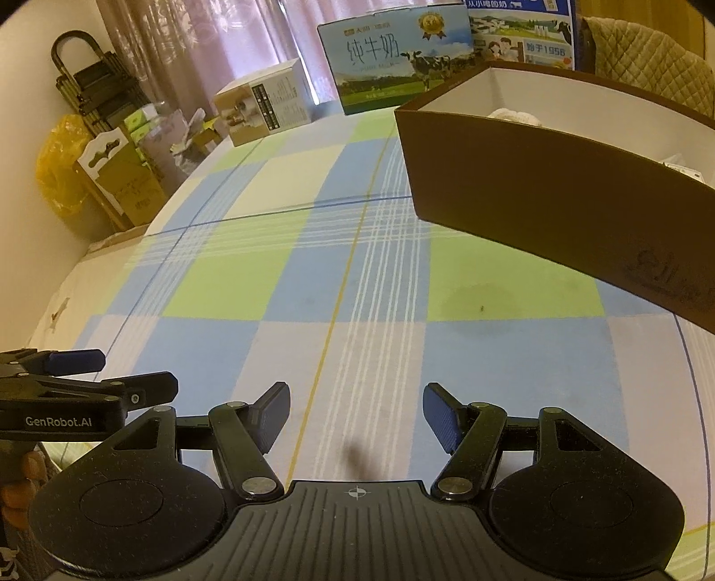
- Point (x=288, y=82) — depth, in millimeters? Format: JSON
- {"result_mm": 534}
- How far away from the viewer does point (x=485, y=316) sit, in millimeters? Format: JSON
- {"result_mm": 241}
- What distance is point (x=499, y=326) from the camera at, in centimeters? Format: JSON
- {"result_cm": 23.2}
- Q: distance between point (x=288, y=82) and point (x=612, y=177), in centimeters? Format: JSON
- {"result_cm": 59.7}
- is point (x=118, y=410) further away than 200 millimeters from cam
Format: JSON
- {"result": false}
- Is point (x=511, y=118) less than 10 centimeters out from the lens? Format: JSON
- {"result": false}
